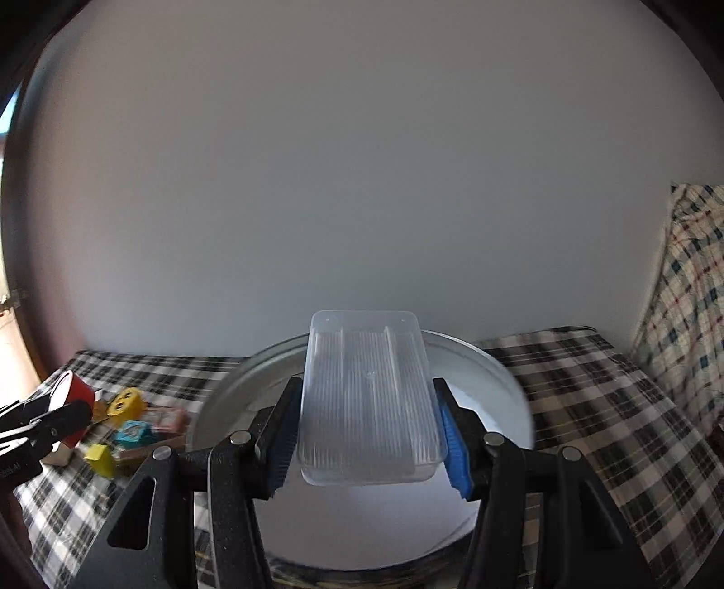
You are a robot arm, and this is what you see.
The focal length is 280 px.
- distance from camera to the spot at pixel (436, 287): 13.9 inches
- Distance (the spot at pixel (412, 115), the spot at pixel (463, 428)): 12.7 inches
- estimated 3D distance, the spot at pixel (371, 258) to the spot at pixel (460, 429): 10.9 inches
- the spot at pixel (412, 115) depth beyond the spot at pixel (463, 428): 7.2 inches
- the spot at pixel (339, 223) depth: 12.8 inches
